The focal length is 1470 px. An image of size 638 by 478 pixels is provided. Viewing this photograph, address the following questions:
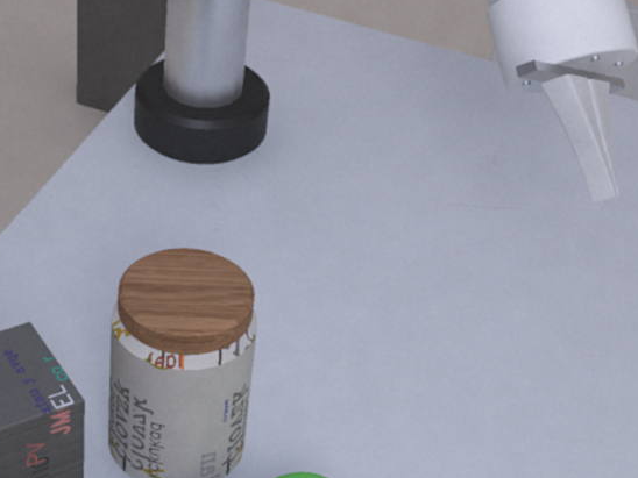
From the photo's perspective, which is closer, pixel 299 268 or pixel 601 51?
pixel 601 51

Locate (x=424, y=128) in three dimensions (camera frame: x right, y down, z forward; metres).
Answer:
(0.074, -0.078, 1.035)

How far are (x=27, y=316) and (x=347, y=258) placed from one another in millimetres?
201

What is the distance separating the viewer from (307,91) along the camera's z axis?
1.057 metres

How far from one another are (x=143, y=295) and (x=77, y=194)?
253 mm

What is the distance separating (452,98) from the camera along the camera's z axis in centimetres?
107.0

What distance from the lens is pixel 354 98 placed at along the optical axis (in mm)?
1056

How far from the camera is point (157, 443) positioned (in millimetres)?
721

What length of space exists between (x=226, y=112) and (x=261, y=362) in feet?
0.667

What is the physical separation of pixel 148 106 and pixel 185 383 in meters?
0.312

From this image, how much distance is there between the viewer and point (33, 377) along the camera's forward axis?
67.7 centimetres

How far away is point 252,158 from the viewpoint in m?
0.984

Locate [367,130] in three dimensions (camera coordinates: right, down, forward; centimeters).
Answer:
(3.4, -7.5, 102.5)

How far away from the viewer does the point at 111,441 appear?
2.461ft

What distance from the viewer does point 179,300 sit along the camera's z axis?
0.697 meters
